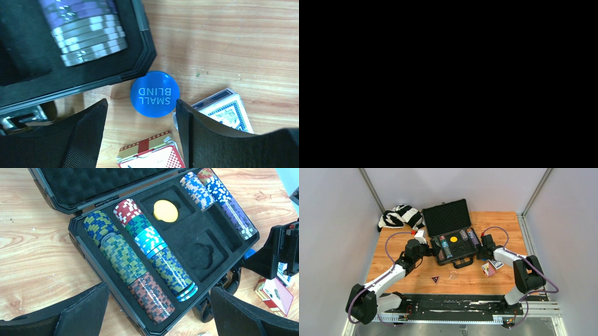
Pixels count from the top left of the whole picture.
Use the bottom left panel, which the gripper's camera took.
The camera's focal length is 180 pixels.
The gap between the jaw tips and the yellow disc at (165, 211) is about 21 cm.
